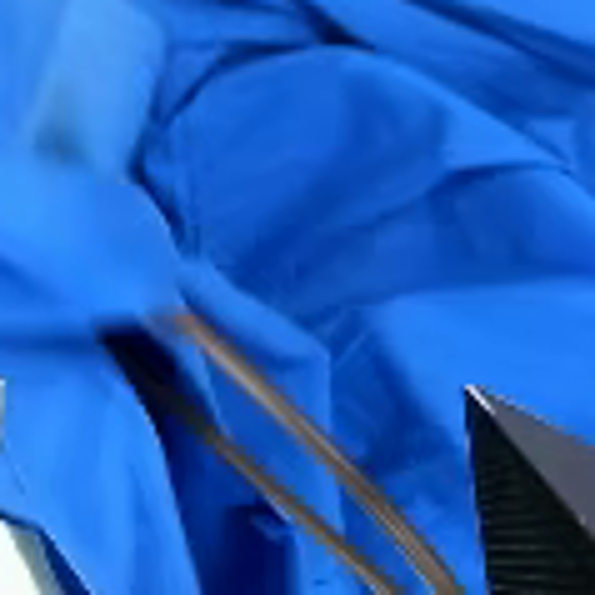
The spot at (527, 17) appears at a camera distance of 0.47 m.
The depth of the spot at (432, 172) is 0.46 m.
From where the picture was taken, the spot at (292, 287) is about 0.47 m away.
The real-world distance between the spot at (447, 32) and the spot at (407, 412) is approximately 0.15 m.
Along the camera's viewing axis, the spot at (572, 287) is 0.45 m out.
